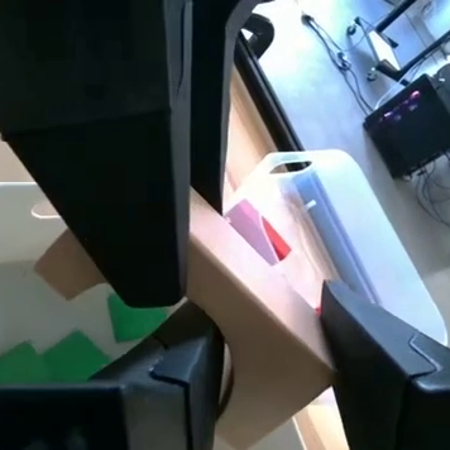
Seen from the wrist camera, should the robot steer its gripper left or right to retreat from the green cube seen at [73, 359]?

right

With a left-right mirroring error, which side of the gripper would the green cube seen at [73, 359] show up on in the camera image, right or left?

right

